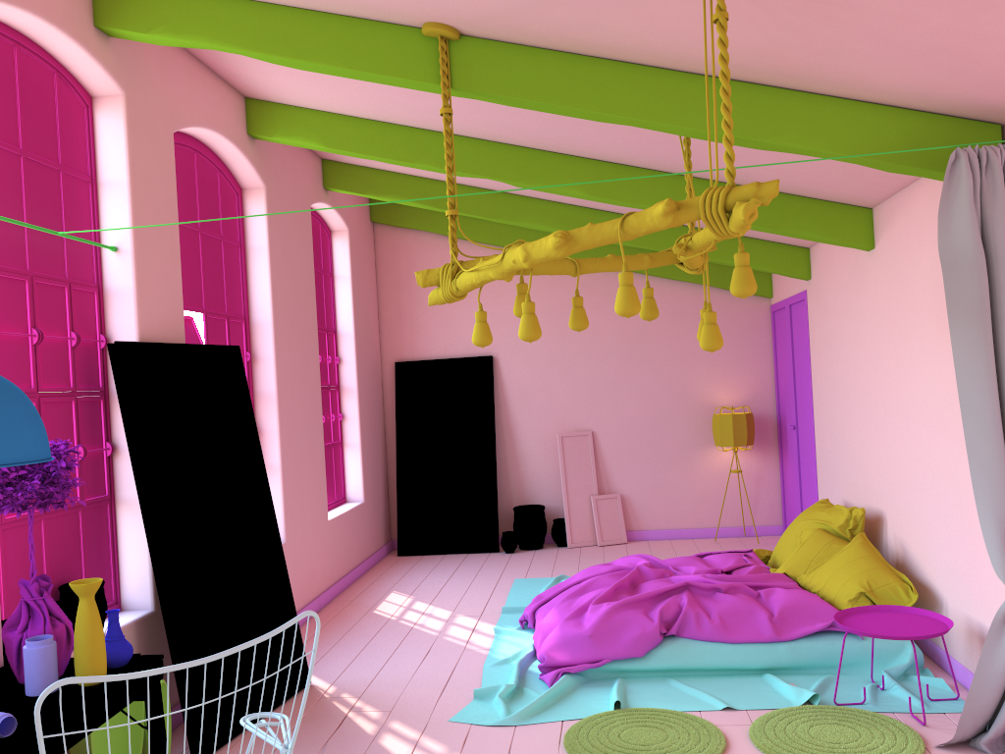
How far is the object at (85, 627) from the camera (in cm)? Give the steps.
Edge pixels: (85, 578), (91, 675)
Real span ≈ 36.5 cm
Apparent span = sqrt((91 - 85)^2 + (675 - 578)^2) = 97 px
Focal length ≈ 870 px
Depth = focal length * real span / apparent span = 870 * 36.5 / 97 = 327.4 cm
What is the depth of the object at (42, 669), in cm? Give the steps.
Edge pixels: (33, 636), (37, 697)
Real span ≈ 22.7 cm
Apparent span = sqrt((37 - 33)^2 + (697 - 636)^2) = 61 px
Depth = focal length * real span / apparent span = 870 * 22.7 / 61 = 323.8 cm
